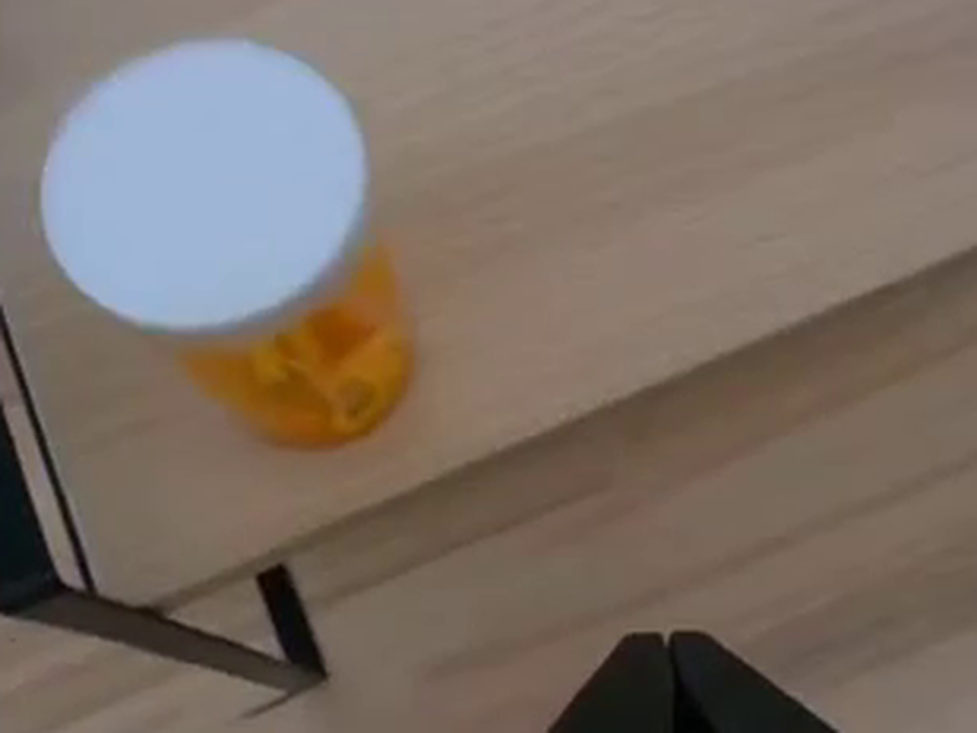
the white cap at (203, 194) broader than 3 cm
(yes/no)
yes
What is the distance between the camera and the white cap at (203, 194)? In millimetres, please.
136 mm
